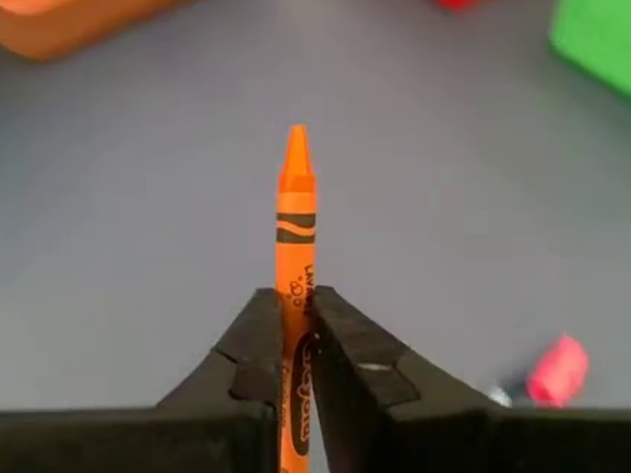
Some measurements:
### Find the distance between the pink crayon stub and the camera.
Around 15.7 centimeters

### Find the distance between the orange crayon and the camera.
Around 10.1 centimeters

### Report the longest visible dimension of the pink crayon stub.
Around 2.4 centimeters

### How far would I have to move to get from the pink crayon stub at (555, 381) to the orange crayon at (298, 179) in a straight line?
Around 12.2 centimeters

